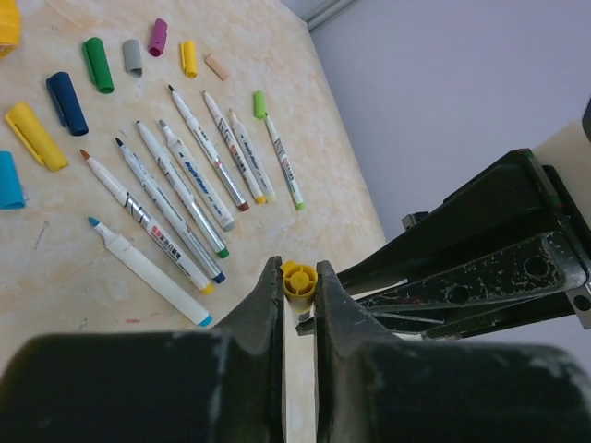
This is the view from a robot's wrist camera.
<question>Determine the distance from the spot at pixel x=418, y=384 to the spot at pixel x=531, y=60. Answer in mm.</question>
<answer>Straight line: 761 millimetres.</answer>
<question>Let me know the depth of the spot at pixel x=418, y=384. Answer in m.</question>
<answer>Approximately 0.031 metres.</answer>
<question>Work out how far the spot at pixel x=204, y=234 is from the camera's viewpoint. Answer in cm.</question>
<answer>I'd say 30.5 centimetres.</answer>
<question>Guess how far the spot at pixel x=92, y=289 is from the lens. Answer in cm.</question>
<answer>21.6 centimetres or so.</answer>
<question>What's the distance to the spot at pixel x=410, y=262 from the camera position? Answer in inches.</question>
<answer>Looks like 6.7 inches.</answer>
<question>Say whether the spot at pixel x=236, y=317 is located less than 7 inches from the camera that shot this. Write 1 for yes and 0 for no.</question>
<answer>1</answer>
